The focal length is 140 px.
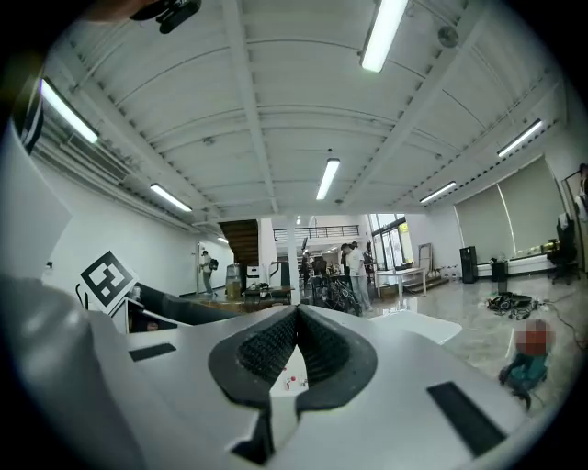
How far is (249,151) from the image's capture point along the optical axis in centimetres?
197.9

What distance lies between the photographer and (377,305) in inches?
119.91

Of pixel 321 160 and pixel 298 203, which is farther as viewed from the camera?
pixel 298 203

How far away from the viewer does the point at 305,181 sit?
114.99 inches

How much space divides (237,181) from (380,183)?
131.32 inches

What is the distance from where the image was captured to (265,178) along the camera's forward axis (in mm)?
2462

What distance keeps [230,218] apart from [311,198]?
2525 millimetres

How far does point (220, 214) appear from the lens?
3939mm

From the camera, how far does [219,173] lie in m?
2.370

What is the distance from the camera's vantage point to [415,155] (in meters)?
1.988

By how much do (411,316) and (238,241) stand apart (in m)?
5.131

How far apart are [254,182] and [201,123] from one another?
155.8cm

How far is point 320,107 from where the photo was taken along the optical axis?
4.388 feet

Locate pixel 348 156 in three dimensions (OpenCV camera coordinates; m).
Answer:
(0.917, -1.396, 2.198)

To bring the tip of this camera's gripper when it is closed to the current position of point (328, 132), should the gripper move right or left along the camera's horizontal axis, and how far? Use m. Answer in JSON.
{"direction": "right", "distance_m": 0.461}

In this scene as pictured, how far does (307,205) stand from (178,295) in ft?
16.593

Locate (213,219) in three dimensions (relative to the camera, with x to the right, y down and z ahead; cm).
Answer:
(-260.7, -47.6, 396.8)

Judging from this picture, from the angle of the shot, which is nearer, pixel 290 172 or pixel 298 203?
pixel 290 172

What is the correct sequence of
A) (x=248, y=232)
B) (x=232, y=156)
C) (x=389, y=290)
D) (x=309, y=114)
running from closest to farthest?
(x=309, y=114) < (x=232, y=156) < (x=389, y=290) < (x=248, y=232)

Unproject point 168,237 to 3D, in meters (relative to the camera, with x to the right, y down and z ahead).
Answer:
(-4.094, 0.072, 3.516)

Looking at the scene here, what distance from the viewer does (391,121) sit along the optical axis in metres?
1.416

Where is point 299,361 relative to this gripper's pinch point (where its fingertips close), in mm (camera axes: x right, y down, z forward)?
(21, 768, 614)

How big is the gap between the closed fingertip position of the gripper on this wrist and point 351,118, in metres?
2.235

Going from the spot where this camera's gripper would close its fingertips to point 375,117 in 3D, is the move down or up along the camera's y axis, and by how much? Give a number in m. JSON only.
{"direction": "up", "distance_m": 1.649}

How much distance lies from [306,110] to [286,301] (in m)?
4.084

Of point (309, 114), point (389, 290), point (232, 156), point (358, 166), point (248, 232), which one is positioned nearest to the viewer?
point (309, 114)

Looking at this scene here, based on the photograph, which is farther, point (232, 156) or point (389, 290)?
point (389, 290)
